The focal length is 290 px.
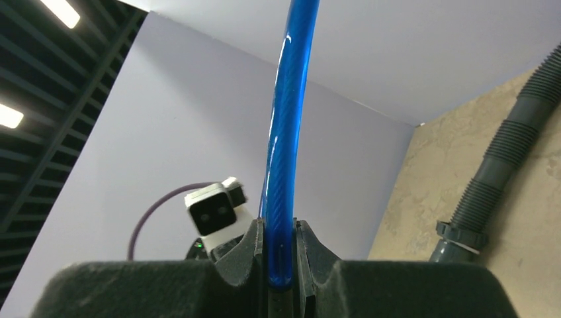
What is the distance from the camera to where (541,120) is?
401 millimetres

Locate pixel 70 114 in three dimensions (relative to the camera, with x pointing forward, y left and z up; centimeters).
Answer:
(233.2, 176.6, 39.4)

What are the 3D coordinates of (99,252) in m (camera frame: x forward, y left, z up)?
(0.852, 0.557, -0.269)

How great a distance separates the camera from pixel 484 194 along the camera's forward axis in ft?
1.356

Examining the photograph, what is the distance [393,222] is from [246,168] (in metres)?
0.447

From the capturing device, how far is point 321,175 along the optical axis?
0.882m

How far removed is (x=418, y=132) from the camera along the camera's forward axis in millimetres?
848

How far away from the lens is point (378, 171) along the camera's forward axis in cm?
88.9

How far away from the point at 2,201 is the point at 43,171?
0.320 meters

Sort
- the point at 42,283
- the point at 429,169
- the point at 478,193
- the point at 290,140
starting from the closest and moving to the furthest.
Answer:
the point at 290,140 < the point at 478,193 < the point at 429,169 < the point at 42,283

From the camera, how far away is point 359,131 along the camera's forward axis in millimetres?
906

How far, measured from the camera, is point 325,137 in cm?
89.9

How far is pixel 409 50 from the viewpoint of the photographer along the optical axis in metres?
0.590

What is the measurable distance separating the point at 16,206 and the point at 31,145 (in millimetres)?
477

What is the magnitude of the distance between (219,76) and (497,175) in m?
0.775

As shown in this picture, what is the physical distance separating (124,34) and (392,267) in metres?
3.040

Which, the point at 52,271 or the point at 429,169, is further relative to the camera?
the point at 52,271

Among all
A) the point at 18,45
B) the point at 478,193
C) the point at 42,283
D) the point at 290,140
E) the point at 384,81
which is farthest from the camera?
the point at 18,45

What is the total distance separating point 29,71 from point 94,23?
23.88 inches

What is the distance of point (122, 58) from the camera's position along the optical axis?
8.373ft

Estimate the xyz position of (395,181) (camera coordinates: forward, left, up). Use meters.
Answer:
(0.887, -0.340, -0.058)

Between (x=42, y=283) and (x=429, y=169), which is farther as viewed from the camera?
(x=42, y=283)

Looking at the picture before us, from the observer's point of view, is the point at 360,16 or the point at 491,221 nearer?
the point at 491,221
